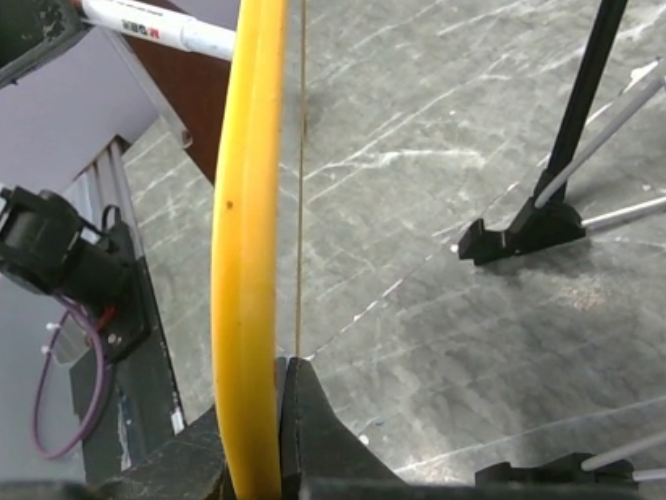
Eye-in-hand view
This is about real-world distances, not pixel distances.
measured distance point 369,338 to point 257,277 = 38.1 centimetres
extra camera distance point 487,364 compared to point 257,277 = 31.3 centimetres
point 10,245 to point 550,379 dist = 46.7 centimetres
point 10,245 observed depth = 56.0 centimetres
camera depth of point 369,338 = 44.3 centimetres
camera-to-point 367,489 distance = 3.3 centimetres
